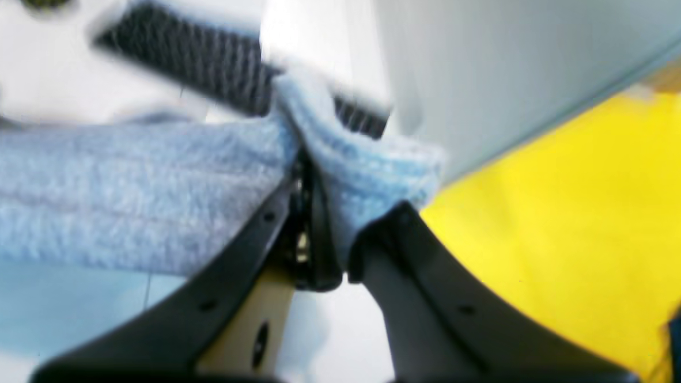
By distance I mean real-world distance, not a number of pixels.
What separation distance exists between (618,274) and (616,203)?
10.4cm

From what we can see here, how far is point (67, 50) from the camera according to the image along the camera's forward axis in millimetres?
327

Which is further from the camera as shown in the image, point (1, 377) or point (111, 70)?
point (111, 70)

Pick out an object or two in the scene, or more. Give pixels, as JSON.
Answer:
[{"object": "t-shirt", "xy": [110, 188]}]

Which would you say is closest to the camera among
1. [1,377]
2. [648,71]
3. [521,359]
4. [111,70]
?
[521,359]

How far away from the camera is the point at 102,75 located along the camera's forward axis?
32.9 cm

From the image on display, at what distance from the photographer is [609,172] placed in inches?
17.75

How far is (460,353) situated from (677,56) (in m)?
0.200

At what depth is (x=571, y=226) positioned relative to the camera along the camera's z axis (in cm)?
39.0

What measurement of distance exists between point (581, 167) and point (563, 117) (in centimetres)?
30.3

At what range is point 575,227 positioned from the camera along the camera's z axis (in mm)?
392

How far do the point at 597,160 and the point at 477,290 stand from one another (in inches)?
20.39

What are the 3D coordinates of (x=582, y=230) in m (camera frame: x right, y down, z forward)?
(0.300, 0.048, 0.393)

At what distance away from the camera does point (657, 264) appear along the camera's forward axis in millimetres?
411

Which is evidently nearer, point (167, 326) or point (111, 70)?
point (167, 326)

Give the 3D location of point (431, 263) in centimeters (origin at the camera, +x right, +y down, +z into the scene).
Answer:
(2.0, 1.6, 7.1)

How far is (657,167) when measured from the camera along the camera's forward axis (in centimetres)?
49.1

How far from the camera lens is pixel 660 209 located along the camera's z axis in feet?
1.496
